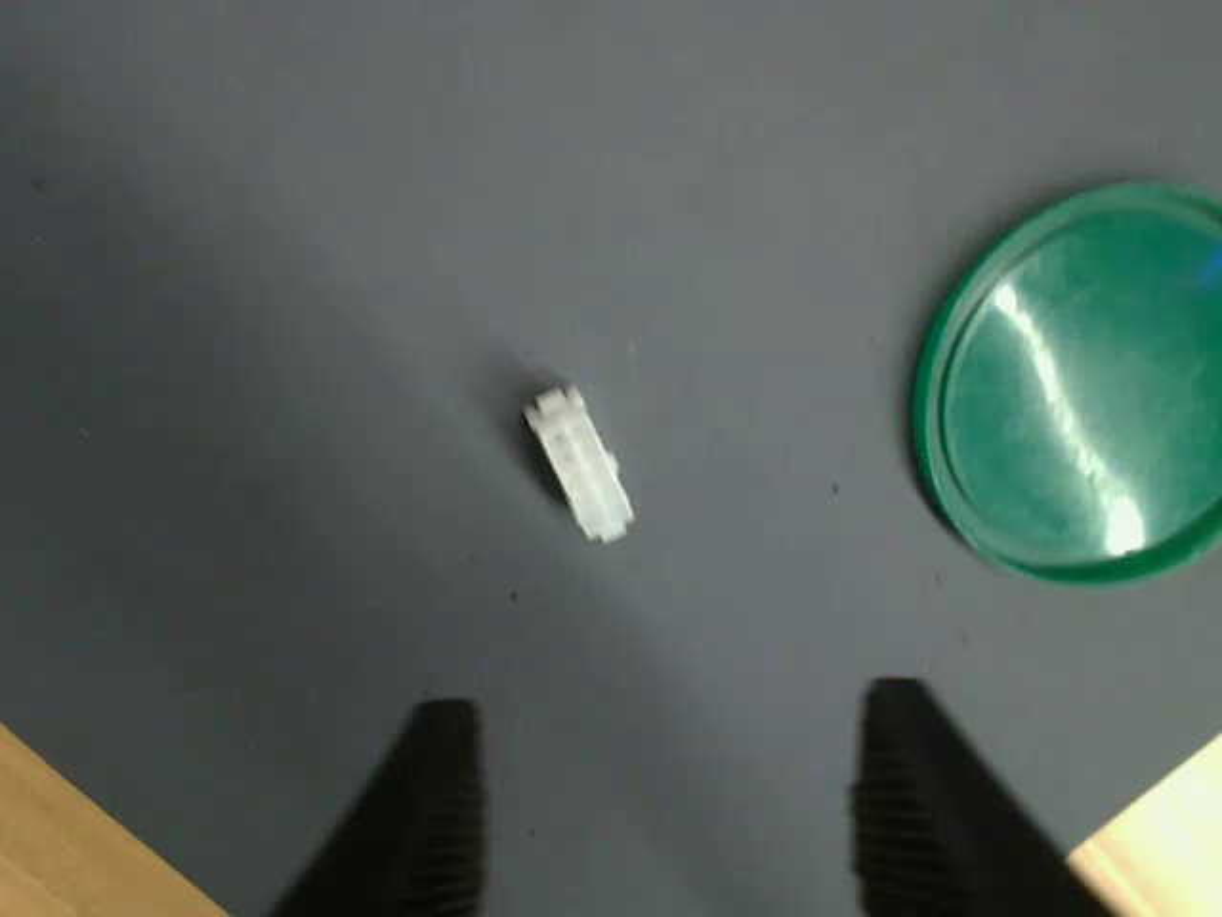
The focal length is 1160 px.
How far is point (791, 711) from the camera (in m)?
0.261
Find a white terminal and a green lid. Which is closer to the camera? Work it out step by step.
White terminal: at (577, 463), depth ≈ 22.1 cm
Green lid: at (1074, 381), depth ≈ 25.0 cm
Depths: 22.1 < 25.0
Closer to the camera: white terminal
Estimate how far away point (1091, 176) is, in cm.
24.3
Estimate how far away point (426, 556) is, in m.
0.241
